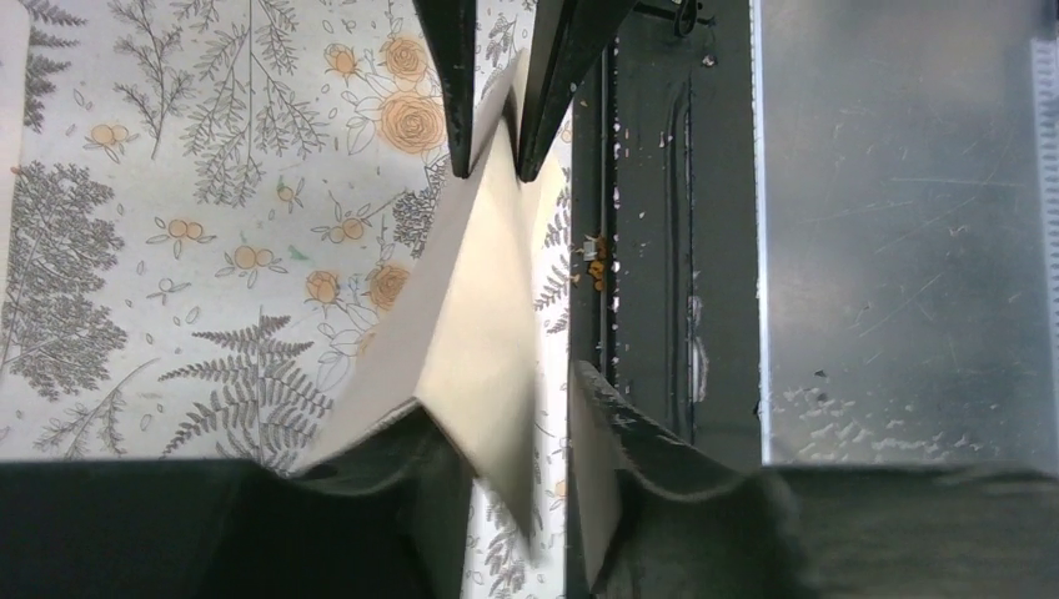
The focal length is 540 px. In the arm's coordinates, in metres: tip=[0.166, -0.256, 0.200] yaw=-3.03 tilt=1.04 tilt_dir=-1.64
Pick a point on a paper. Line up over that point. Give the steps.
Paper: pixel (468, 396)
Spot straight below the gripper: (436, 376)
Error right in the image: about -0.021 m (measured in the arm's xy plane; from this camera angle, the point appears right of the landing spot)
Error up in the image: about -0.006 m
Image right, in the arm's axes = (cos(yaw), sin(yaw)) = (cos(-3.03), sin(-3.03)) = (-0.994, -0.111)
Image up, in the arm's axes = (-sin(yaw), cos(yaw)) = (0.111, -0.994)
Move = error right * image right + error up * image up = -0.021 * (-0.994, -0.111) + (-0.006) * (0.111, -0.994) = (0.020, 0.008) m
Target = tip + move = (0.166, -0.256) + (0.020, 0.008) = (0.186, -0.248) m
Distance to move = sqrt(0.020^2 + 0.008^2) = 0.022 m
Lined up to begin with (within 0.02 m)? 0.022 >= 0.02, so no
